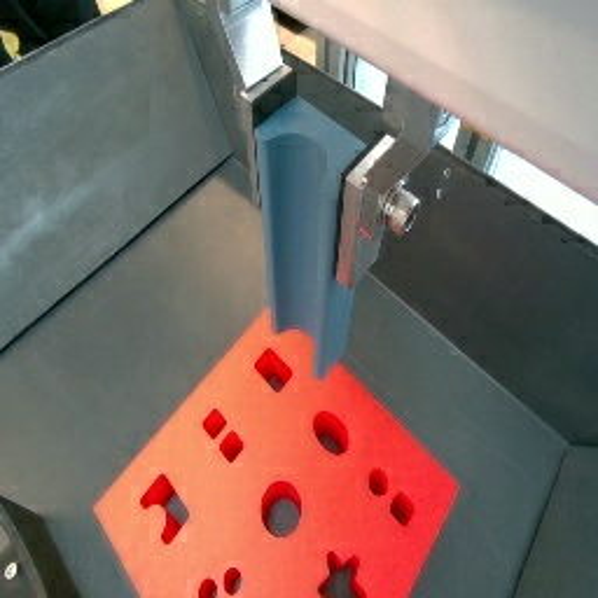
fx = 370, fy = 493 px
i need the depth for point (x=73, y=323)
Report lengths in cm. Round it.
46
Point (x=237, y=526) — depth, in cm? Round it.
31
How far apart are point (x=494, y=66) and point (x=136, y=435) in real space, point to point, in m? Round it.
0.41
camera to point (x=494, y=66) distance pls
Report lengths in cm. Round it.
6
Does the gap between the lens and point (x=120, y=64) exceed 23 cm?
yep
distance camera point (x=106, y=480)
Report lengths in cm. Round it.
37
